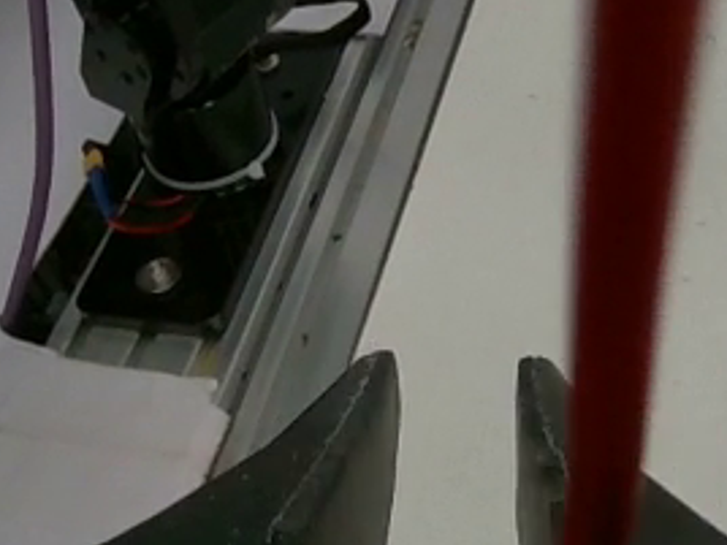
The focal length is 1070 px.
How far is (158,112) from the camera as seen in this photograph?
0.472 meters

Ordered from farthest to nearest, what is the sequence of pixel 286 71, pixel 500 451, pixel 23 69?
pixel 23 69 → pixel 286 71 → pixel 500 451

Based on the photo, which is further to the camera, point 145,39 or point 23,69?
point 23,69

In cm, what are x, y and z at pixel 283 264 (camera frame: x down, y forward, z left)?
(-0.4, 49.6, 3.5)

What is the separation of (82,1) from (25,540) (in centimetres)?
21.0

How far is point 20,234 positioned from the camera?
53.5cm

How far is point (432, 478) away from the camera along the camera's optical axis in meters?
0.407

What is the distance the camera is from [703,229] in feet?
1.516

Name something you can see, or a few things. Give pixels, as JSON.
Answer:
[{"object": "cable", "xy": [649, 142]}]

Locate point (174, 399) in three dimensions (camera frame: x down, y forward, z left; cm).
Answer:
(5.3, 45.3, 7.6)

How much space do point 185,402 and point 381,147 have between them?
0.549ft

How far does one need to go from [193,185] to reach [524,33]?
0.198 m

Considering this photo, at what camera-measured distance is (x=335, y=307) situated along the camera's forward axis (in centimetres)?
47.4

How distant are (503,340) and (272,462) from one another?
1.129 feet

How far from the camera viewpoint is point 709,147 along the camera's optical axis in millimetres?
494

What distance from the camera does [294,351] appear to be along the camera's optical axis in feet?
1.516

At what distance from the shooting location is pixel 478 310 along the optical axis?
454 mm

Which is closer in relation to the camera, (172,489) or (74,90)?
(172,489)
